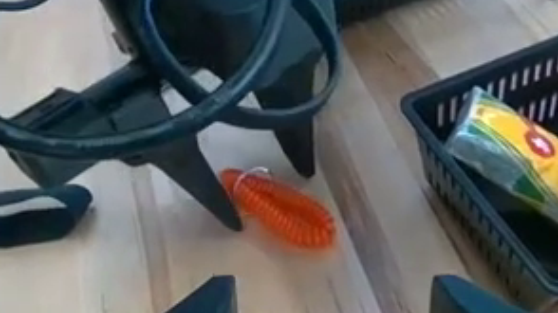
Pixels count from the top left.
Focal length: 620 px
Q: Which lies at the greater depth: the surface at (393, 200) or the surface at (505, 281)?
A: the surface at (393, 200)
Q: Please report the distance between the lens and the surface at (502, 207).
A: 290 mm
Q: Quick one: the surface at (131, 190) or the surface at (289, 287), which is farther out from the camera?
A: the surface at (131, 190)
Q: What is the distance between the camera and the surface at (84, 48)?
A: 414 mm
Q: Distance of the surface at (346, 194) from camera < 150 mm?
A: no
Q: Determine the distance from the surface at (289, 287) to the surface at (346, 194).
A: 60 mm
